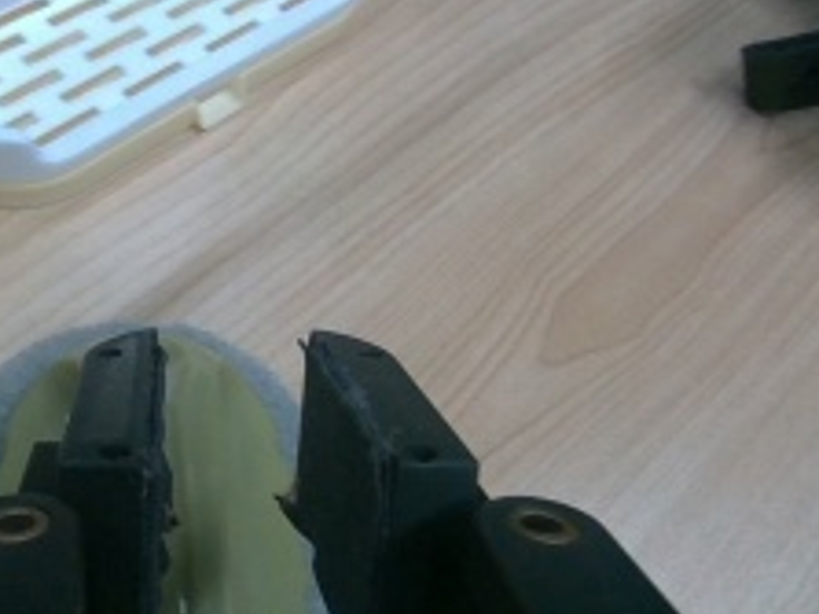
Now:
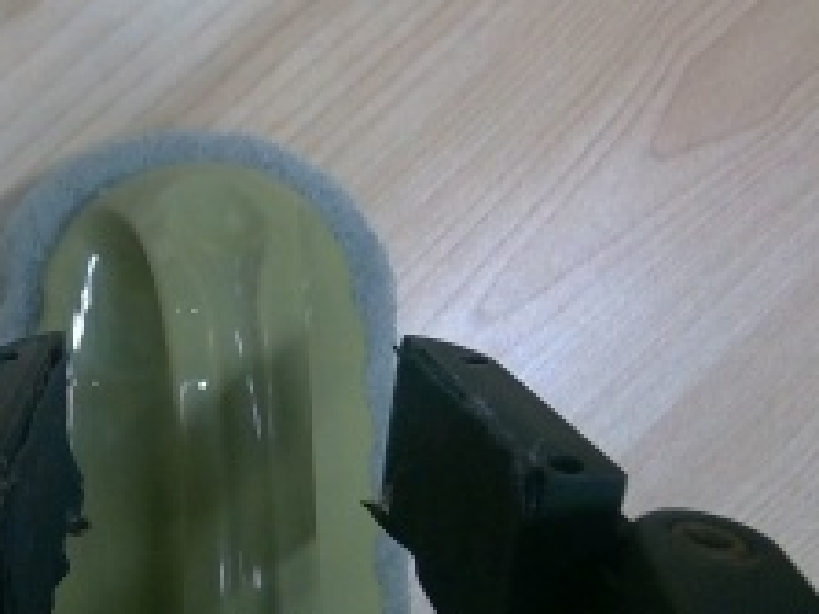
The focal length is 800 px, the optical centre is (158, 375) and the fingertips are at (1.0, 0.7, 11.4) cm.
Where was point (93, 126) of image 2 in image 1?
[62, 332]
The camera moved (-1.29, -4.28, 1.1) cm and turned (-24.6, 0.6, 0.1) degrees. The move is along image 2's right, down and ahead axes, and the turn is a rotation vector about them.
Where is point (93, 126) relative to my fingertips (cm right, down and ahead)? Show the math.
In image 1: (62, 332)
Lens distortion: small
With the camera's turn undone = (62, 332) rotated by (24.6, -0.6, -0.1) degrees = (40, -45)
Shift in y = -45 - 126 = -171 px
Pixels from centre = -45 - 375 = -420 px
Depth = (focal length * move down - pixels from centre * move ahead) / shift = (800 * (-4.28) - (-420) * 1.1) / (-171) = (-3424 - (-462)) / (-171) = -2962 / (-171) = 17.3 cm
Right of the camera = (x - centre x) * depth / focal length = (93 - 158) * 17.3 / 800 = -1.4 cm
Down from the camera = (y - centre y) * depth / focal length = (126 - 375) * 17.3 / 800 = -5.4 cm
From the fingertips = (right, down, depth) - fingertips = (-1.4, -5.4, 17.3) - (1.0, 0.7, 11.4) = (-2.4, -6.1, 5.9) cm
Between the fingers? no
